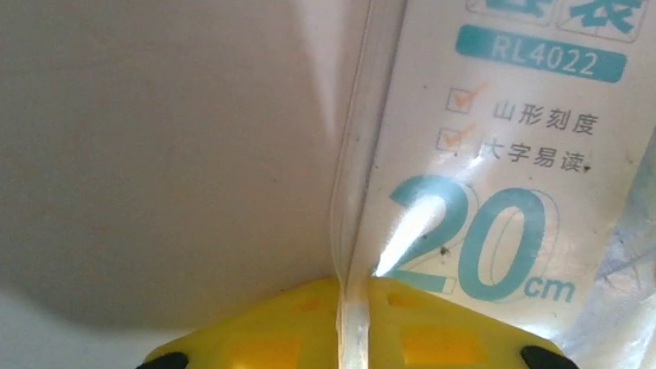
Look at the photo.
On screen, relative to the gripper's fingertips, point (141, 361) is lower.
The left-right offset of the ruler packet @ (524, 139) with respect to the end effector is 3 centimetres to the right.
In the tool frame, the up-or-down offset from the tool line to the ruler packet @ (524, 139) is 3 centimetres up.
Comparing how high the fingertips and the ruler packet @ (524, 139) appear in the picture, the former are lower.
